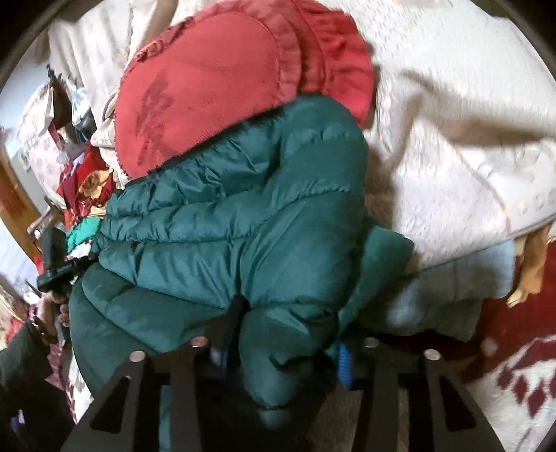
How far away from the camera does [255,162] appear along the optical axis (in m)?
0.151

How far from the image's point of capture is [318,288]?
84 millimetres

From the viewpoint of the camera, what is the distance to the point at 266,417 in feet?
0.208

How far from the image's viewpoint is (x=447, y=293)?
0.105 meters

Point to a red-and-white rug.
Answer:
[504,376]

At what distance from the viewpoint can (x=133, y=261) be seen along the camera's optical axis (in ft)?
0.534

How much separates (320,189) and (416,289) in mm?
93

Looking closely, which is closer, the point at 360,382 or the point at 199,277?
the point at 360,382

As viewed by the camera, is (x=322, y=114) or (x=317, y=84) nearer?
(x=322, y=114)

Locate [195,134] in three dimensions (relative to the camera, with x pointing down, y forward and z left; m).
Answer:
(-0.123, 0.200, 0.093)

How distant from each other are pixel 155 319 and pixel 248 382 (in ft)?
0.283

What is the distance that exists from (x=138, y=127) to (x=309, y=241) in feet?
0.999

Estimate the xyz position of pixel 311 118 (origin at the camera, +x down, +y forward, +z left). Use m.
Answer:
(-0.091, 0.132, -0.022)

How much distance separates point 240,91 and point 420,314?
24.2 centimetres

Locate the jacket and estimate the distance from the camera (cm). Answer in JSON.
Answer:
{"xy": [243, 209], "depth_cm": 14.2}

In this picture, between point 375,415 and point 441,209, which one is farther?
point 441,209

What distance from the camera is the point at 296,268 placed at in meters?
0.091

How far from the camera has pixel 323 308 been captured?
0.083 m

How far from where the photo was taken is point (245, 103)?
17.2 cm
